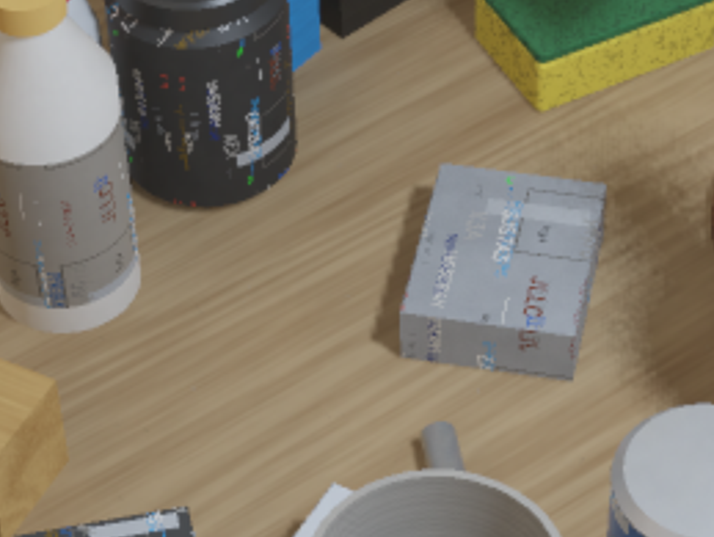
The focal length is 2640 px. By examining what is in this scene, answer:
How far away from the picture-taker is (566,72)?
1.166 meters

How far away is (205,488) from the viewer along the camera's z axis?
1034mm

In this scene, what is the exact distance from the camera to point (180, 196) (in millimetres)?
1131

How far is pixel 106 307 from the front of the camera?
1.091 metres

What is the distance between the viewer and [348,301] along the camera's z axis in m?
1.101

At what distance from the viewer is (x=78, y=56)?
1013 mm
